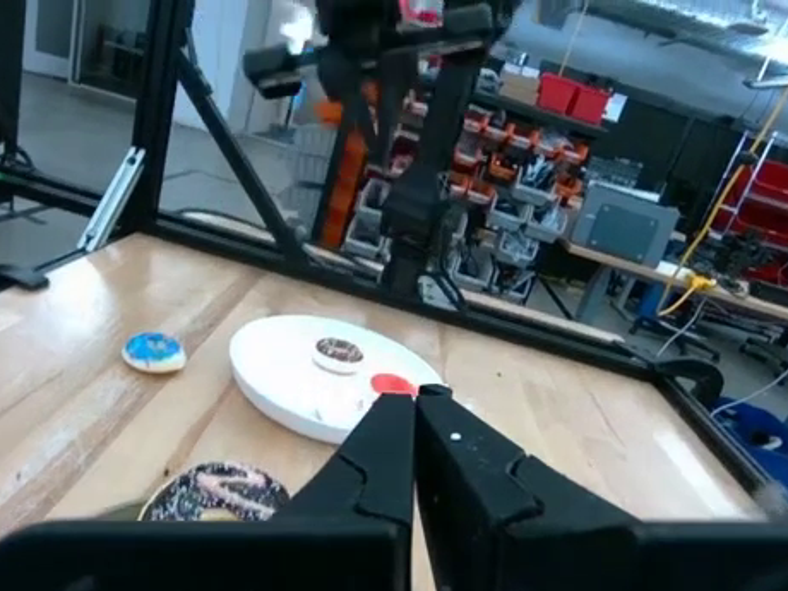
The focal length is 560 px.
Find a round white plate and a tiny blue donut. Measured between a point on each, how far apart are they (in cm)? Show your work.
Round white plate: at (314, 399), depth: about 44.6 cm
Tiny blue donut: at (155, 353), depth: about 44.4 cm
Gap in the image plane: about 13.3 cm
Depth gap = 44.6 - 44.4 = 0.2 cm
Distance = sqrt(gap in the image plane^2 + depth gap^2) = sqrt(13.3^2 + 0.2^2) = 13.3 cm
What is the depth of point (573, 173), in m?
2.153
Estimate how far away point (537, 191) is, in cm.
211.3
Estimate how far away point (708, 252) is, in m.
2.663
